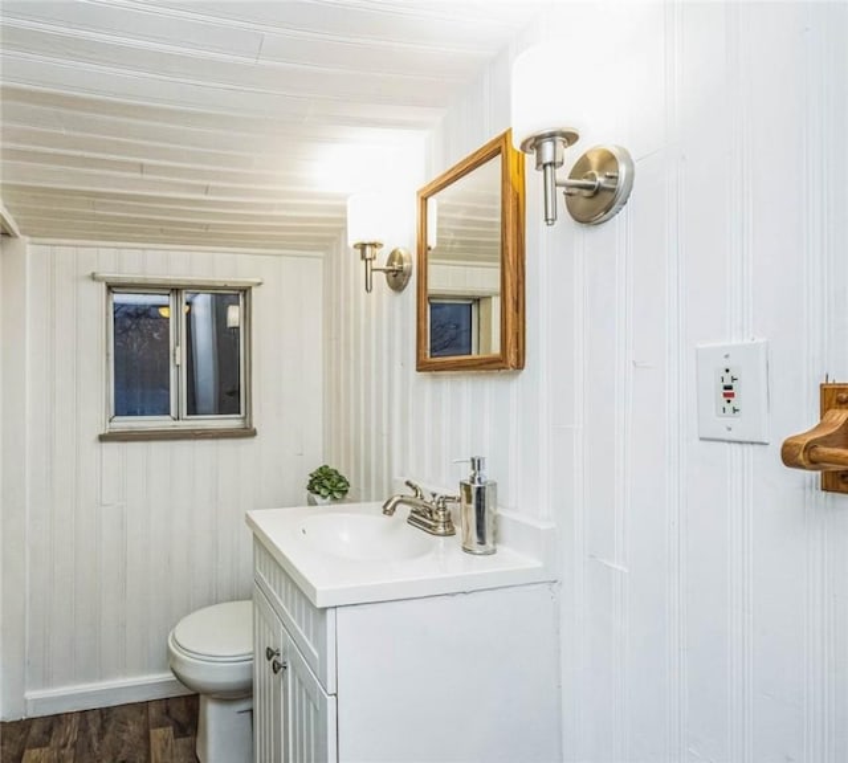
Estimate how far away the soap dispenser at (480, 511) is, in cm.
144.2
